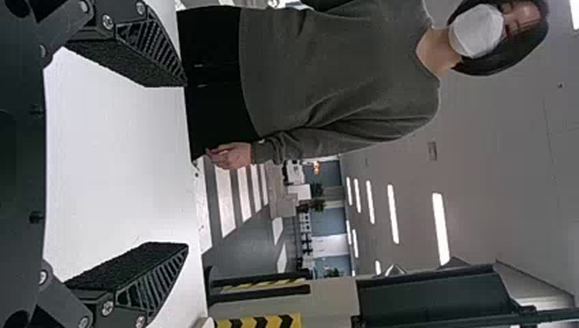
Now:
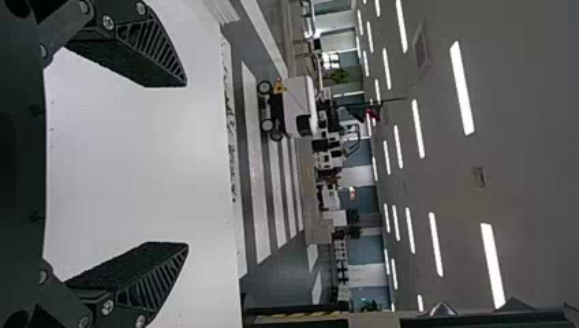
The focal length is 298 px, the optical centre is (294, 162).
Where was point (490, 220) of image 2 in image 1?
[441, 190]
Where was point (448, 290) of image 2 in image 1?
[403, 255]
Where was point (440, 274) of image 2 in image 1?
[396, 241]
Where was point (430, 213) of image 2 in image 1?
[389, 186]
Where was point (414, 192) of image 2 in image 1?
[374, 165]
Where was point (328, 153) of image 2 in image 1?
hidden
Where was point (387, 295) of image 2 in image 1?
[348, 263]
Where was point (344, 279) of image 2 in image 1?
[309, 250]
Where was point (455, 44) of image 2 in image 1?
hidden
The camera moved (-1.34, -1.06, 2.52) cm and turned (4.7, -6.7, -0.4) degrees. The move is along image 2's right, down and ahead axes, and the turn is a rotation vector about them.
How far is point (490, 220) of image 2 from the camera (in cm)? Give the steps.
Match in image 1: (441, 190)
Lens distortion: small
Without the rotation = (441, 190) rotated by (-4.7, 6.7, 0.4) degrees = (489, 219)
Shift in x = 489 - 490 = -1 px, too small to triangulate
Estimated depth ≈ 358.5 cm
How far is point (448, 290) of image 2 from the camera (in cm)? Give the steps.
Match in image 1: (403, 255)
Lens distortion: small
Without the rotation = (403, 255) rotated by (-4.7, 6.7, 0.4) degrees = (448, 289)
Shift in y = 289 - 290 = -1 px, too small to triangulate
Estimated depth ≈ 553.5 cm
